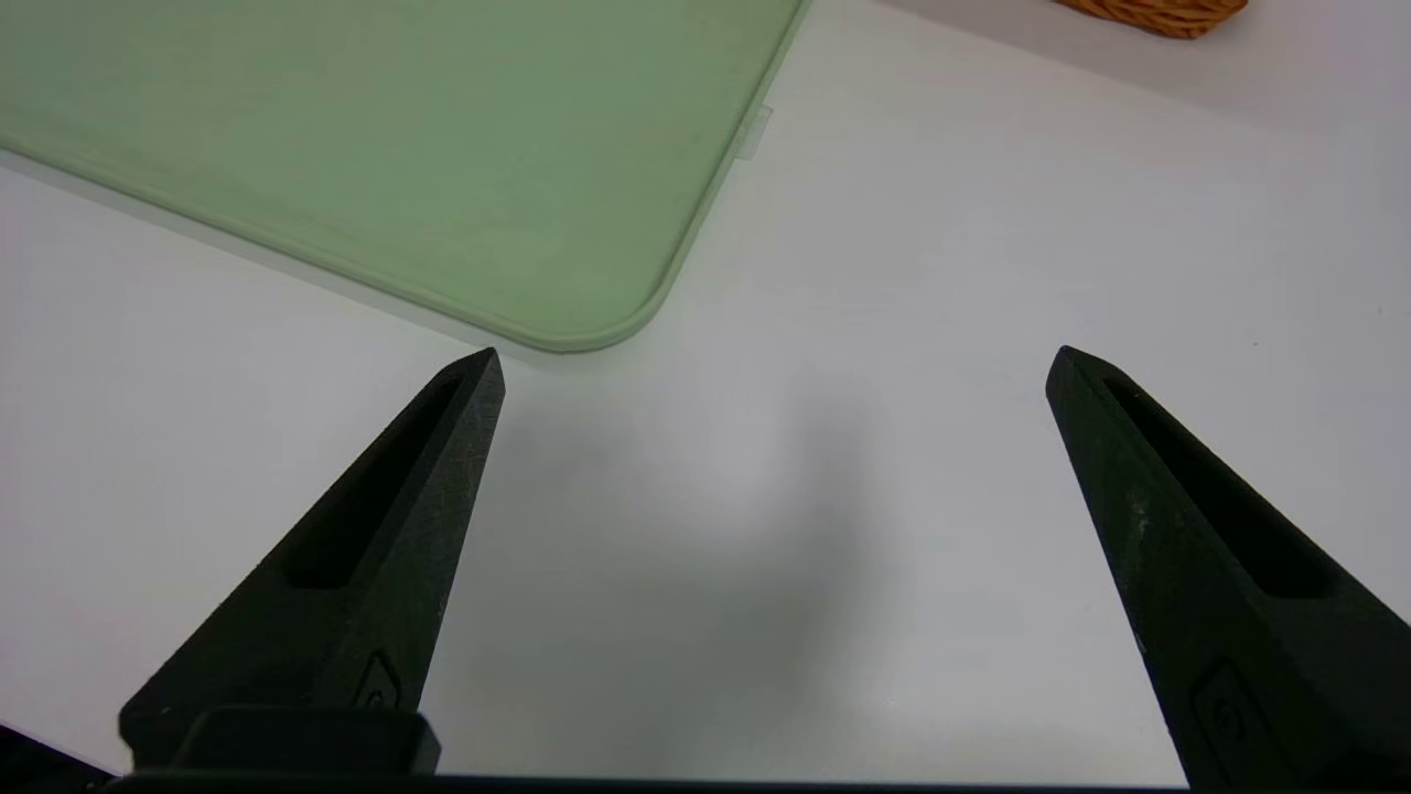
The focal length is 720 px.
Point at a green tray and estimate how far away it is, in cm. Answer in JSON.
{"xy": [463, 147], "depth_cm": 26.2}
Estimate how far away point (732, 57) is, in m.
0.294
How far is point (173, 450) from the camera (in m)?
0.208
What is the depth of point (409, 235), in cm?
24.4
